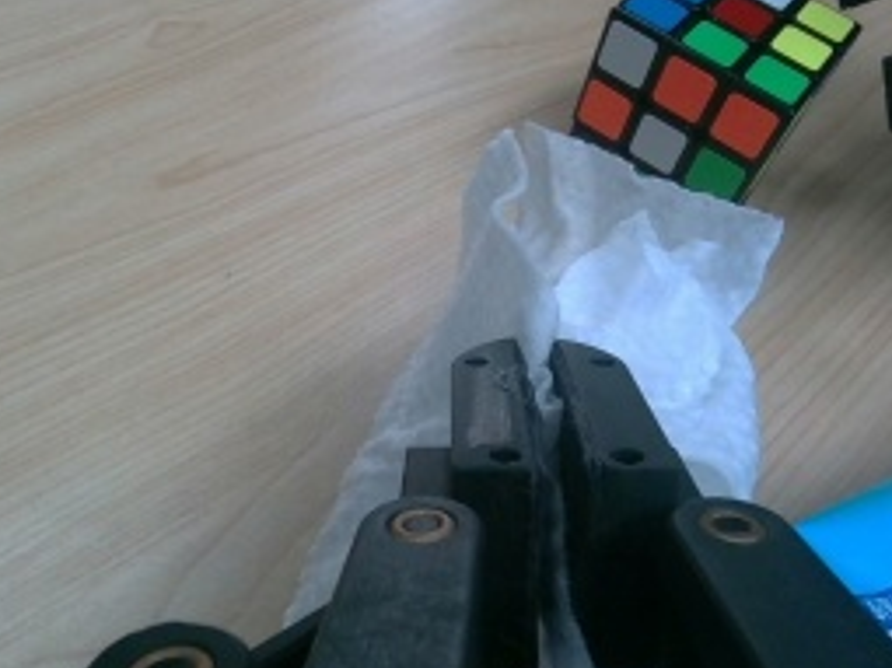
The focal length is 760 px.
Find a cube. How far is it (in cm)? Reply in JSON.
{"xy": [722, 47], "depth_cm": 19.7}
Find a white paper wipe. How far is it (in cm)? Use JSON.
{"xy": [613, 264], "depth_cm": 13.3}
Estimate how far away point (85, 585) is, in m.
0.158
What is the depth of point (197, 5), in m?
0.261
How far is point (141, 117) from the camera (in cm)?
23.0
